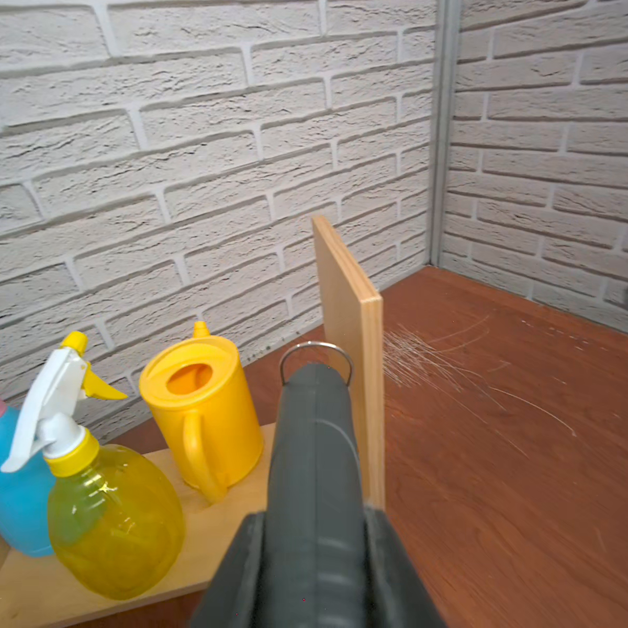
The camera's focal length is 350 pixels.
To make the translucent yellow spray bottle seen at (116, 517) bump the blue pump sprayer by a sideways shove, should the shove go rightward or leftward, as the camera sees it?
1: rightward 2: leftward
2
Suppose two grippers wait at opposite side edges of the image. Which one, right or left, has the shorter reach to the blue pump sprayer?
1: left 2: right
1
